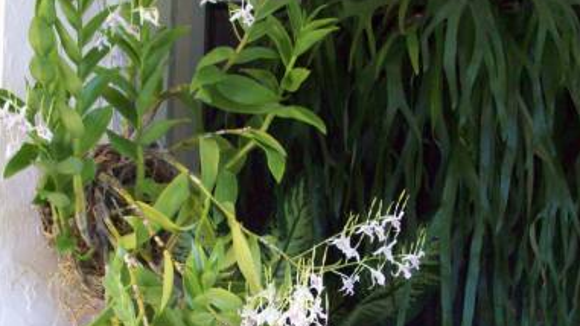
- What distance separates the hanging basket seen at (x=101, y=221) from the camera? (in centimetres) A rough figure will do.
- 247 centimetres.
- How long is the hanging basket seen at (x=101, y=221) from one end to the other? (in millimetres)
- 260 millimetres.
